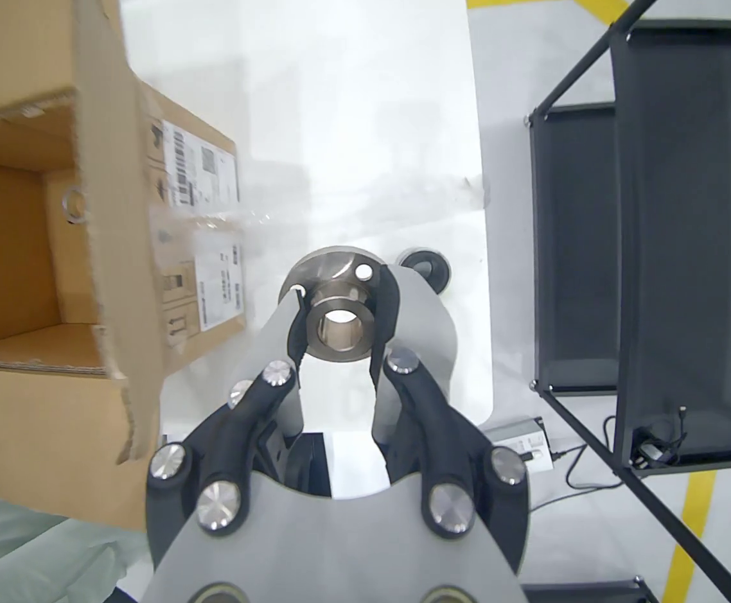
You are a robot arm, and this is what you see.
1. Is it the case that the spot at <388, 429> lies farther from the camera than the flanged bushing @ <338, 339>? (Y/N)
N
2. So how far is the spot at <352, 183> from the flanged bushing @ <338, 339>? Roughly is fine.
About 27 centimetres
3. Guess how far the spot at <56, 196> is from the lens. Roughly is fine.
About 37 centimetres
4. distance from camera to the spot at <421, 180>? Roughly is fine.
About 35 centimetres
